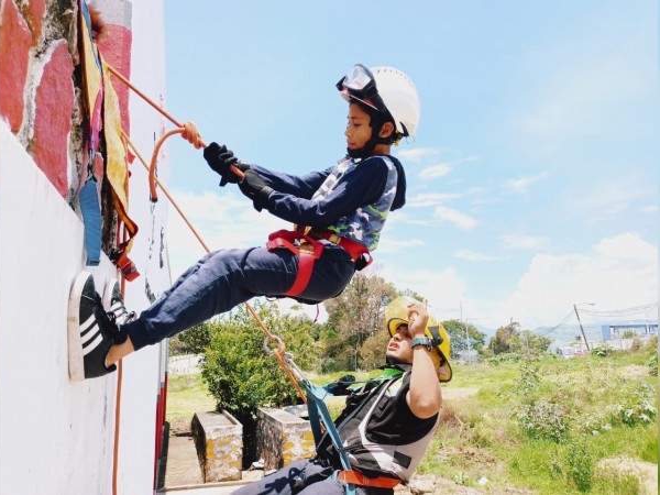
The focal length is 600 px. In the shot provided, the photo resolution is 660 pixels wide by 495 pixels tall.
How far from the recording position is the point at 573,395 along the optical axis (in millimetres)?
11901

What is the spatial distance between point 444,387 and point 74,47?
16.3 metres

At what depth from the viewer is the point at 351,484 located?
2.51 m

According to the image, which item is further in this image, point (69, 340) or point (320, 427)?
point (320, 427)

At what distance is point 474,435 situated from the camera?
35.2 ft

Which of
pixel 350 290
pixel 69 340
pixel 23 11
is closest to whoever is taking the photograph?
pixel 23 11

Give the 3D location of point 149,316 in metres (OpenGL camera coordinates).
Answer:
(-0.60, -0.23, -1.99)

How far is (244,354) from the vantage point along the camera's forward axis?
37.5 feet

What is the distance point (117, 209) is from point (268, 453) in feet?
25.1

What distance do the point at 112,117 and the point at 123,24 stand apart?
1026mm

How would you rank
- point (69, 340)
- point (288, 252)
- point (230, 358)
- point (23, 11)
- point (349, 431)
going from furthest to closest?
point (230, 358) > point (349, 431) > point (288, 252) > point (69, 340) > point (23, 11)

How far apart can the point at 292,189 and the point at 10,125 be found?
1859 mm

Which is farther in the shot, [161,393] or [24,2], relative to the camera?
[161,393]

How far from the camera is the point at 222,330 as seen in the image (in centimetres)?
1198

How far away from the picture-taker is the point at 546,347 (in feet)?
76.3

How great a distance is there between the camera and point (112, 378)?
262 centimetres

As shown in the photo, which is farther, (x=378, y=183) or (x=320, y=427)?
(x=320, y=427)

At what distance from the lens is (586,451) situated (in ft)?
27.7

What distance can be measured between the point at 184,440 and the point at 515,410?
276 inches

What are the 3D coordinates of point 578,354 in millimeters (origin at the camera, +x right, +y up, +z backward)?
(7444, -3219, -17981)

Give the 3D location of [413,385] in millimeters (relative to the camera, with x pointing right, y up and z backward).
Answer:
(359, -596, -2585)

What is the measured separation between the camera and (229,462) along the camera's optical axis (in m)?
8.58

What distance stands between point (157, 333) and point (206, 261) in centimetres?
36
